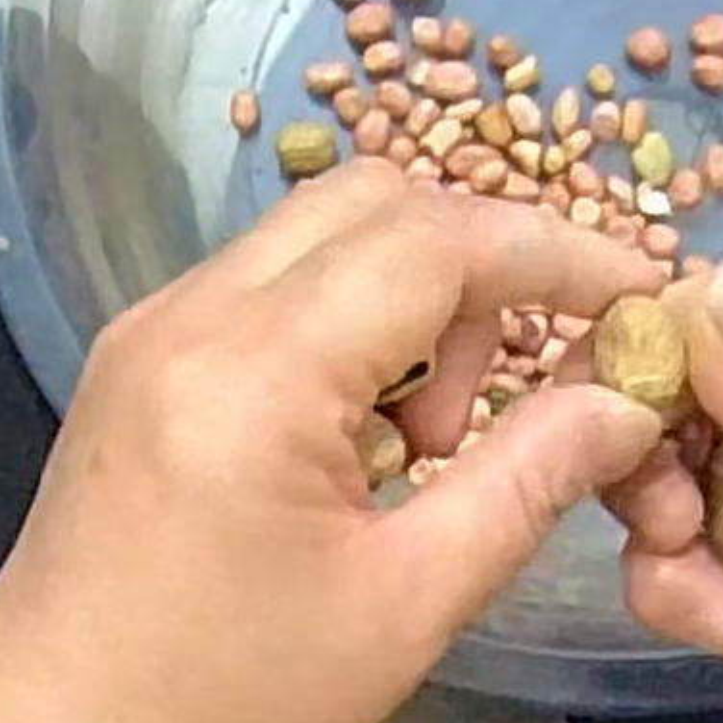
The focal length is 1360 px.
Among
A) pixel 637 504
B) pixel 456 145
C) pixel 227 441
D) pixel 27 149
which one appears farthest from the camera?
pixel 456 145

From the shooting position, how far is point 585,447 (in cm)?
19.9

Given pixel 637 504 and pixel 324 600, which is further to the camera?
pixel 637 504

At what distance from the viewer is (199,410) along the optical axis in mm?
173

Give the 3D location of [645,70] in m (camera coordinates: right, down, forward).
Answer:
(0.091, -0.093, 0.439)

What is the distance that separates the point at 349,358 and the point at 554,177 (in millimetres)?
265

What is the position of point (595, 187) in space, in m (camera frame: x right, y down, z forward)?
(0.073, -0.055, 0.431)

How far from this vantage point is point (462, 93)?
432mm

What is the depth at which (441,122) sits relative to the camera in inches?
16.95

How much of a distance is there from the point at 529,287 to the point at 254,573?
5.7 centimetres

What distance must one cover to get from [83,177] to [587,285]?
0.633 ft

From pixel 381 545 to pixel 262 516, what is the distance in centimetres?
1.9

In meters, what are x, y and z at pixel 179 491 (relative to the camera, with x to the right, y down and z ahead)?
(-0.023, 0.017, 0.173)

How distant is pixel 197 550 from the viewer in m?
0.17

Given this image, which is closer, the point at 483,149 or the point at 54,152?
the point at 54,152

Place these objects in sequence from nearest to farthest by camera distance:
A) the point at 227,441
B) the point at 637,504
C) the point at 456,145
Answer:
the point at 227,441 < the point at 637,504 < the point at 456,145

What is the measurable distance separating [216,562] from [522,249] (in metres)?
0.06

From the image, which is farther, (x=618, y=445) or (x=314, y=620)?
(x=618, y=445)

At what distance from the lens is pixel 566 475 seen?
0.650 ft

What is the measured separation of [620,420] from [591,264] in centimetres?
2.3

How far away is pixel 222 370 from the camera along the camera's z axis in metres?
0.17

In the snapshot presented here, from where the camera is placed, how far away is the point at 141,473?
0.576ft

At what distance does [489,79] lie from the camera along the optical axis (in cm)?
43.7
